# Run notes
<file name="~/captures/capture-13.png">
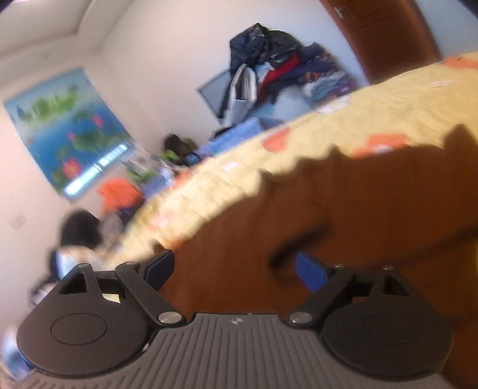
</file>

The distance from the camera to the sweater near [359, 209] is 22 cm.
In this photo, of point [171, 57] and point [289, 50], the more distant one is point [171, 57].
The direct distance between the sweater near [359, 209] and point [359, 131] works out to 21 cm.
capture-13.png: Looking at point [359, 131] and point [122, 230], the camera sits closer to point [359, 131].
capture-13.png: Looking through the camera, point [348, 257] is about 18 cm away.
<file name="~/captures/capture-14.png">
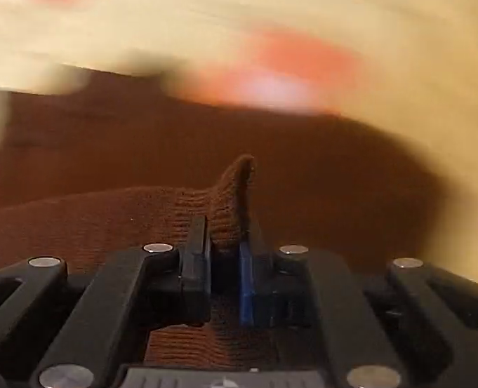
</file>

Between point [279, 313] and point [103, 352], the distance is 4 cm.
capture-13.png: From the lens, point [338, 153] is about 32 cm away.
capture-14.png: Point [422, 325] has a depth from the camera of 8 cm.
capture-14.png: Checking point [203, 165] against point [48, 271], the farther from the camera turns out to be point [203, 165].
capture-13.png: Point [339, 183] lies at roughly 27 cm from the camera.
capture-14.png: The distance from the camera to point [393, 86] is 24 cm.
